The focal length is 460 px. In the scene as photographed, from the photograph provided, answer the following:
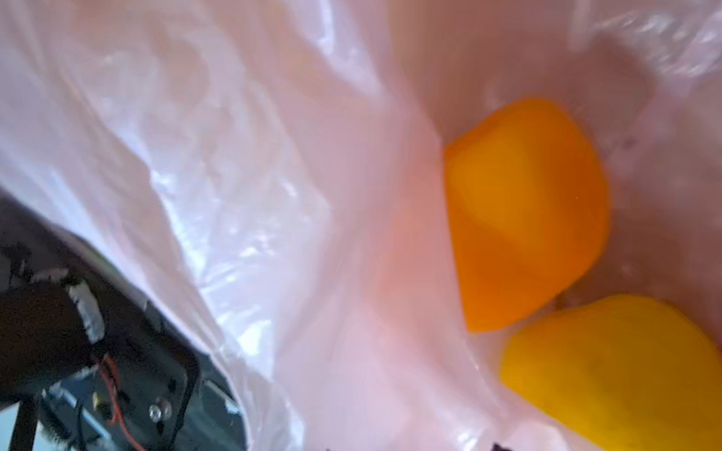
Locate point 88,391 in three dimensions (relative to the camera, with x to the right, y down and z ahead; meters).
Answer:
(-0.171, 0.099, 0.324)

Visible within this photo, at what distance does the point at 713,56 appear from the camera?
136mm

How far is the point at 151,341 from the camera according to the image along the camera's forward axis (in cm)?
29.8

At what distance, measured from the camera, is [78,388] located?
32.6 cm

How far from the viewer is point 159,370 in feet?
0.98

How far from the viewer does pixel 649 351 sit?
119 millimetres

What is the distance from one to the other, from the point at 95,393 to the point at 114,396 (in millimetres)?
14

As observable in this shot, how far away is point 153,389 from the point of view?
0.30m

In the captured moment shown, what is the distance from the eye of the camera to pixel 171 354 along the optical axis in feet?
0.96

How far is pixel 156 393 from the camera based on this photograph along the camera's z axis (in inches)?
12.01

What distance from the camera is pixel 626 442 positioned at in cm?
11.3

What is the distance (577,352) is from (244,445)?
219 mm

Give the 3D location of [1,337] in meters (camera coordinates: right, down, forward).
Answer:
(-0.188, 0.055, 0.275)

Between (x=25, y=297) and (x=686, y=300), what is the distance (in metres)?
0.34

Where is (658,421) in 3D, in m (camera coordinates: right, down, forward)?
(0.076, 0.047, 0.111)

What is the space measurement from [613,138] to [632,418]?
0.09m
